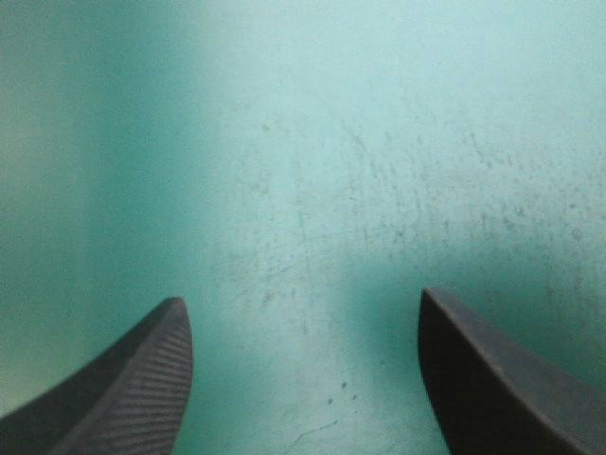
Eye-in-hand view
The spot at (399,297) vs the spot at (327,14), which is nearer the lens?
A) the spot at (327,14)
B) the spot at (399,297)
B) the spot at (399,297)

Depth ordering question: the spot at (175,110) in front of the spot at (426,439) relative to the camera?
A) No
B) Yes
A) No

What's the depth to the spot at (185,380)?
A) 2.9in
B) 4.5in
B) 4.5in

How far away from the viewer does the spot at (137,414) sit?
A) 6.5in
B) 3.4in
B) 3.4in

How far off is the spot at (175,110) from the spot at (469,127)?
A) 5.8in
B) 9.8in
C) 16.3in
B) 9.8in

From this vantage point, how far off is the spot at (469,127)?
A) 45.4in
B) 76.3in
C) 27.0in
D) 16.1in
D) 16.1in

